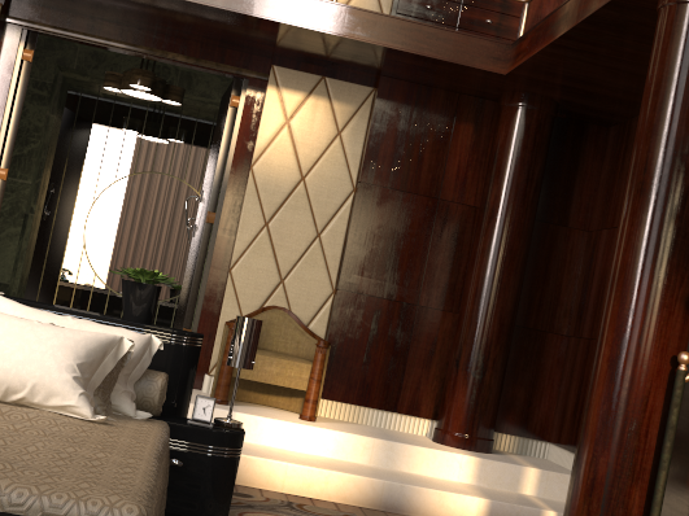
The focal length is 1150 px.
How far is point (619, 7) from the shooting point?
14.5ft

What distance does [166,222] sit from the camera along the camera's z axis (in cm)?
824

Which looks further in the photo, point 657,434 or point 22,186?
point 22,186

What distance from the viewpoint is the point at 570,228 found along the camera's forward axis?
6.54 metres

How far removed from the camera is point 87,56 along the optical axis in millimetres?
7885

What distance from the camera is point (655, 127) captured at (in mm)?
3988

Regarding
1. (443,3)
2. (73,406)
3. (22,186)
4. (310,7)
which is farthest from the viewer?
(22,186)

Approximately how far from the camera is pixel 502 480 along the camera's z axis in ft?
19.0

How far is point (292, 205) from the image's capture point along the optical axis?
6.43m

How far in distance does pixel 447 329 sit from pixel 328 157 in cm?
117

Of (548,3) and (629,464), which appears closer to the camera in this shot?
(629,464)

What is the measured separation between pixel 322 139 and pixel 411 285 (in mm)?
963

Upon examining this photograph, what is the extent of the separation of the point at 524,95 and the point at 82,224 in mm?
3527

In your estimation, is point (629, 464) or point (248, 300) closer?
point (629, 464)

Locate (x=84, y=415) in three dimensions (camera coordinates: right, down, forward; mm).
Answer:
(-750, 456, 3324)

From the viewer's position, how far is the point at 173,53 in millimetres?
6481

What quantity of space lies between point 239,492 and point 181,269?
11.4ft

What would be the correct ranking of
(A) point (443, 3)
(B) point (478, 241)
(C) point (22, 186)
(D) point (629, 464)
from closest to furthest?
1. (D) point (629, 464)
2. (B) point (478, 241)
3. (A) point (443, 3)
4. (C) point (22, 186)

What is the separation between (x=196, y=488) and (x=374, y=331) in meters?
2.62

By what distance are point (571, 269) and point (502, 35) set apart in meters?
1.41

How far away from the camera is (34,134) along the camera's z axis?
25.7 ft

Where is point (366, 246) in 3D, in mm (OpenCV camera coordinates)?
(123, -61, 6382)

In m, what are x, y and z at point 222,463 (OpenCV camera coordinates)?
(-0.41, 0.70, 3.90)
